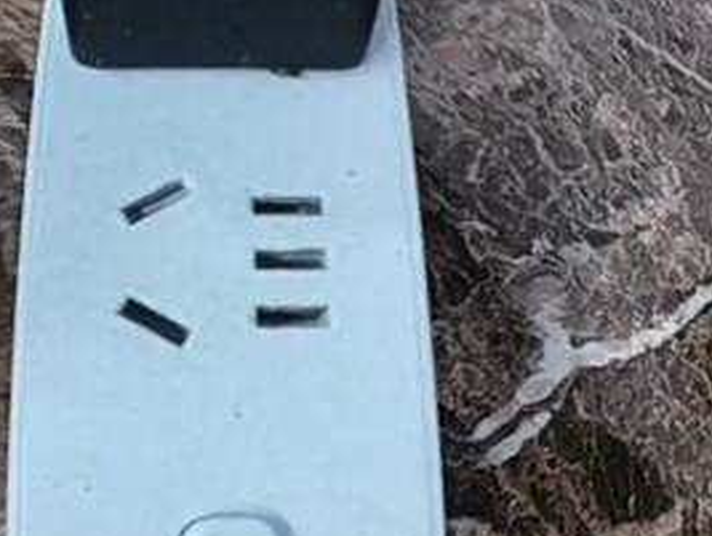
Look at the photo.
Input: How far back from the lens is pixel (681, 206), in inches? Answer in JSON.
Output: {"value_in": 7.6}
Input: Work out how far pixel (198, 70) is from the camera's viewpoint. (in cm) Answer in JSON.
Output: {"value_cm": 10.5}
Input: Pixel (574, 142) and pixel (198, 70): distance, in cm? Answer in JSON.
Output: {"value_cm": 11.3}
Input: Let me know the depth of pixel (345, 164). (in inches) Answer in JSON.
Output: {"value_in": 4.1}
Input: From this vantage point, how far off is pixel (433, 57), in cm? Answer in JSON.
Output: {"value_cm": 20.3}
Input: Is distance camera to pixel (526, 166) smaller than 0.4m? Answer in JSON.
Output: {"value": true}
